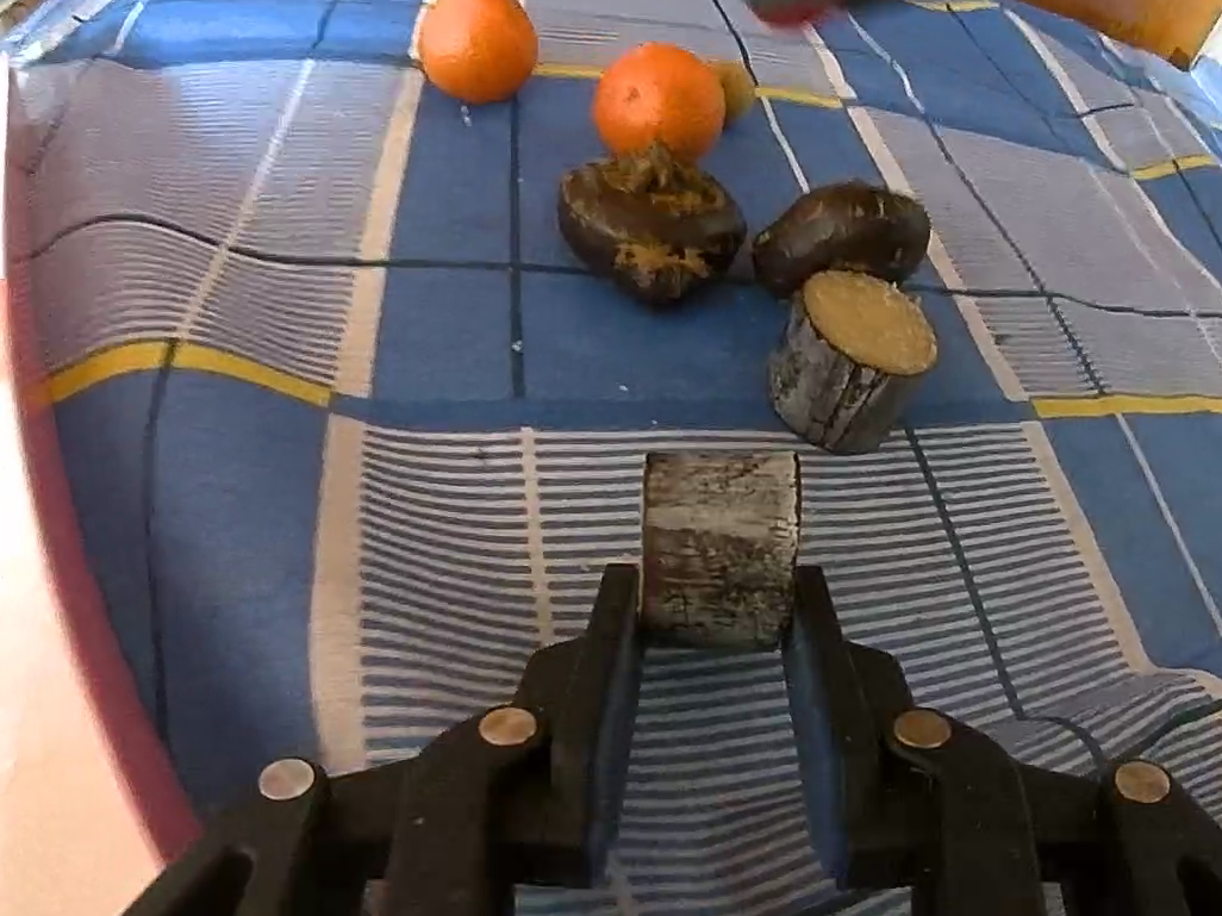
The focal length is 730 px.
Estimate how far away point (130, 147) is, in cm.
16.4
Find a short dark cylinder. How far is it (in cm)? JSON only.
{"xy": [722, 548], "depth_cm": 10.4}
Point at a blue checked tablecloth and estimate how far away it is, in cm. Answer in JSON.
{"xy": [239, 542], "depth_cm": 10.2}
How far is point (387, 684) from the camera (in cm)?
9.5
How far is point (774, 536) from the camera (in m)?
0.10
